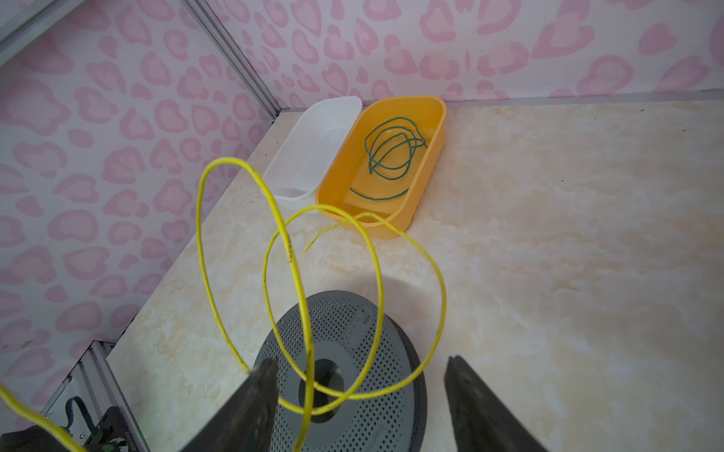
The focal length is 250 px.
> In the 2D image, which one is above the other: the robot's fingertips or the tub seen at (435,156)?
the tub seen at (435,156)
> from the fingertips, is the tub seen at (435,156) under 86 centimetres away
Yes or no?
yes
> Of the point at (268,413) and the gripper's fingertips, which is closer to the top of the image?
the gripper's fingertips
